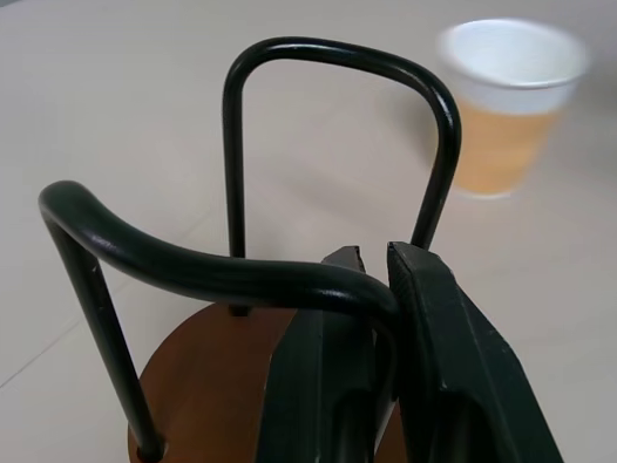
1. Let me know whether the surface at <449, 348> is farther from the camera than 10 centimetres. Answer yes or no.
No.
2. How far back from the lens is the surface at <45, 348> in cm?
22.3 centimetres.
3. Where along the depth axis is the surface at <459, 87>, counting from the camera in cm?
24.7 centimetres.
4. Between the surface at <106, 291> and the surface at <131, 240>, which is further from where the shot was taken?
The surface at <106, 291>.
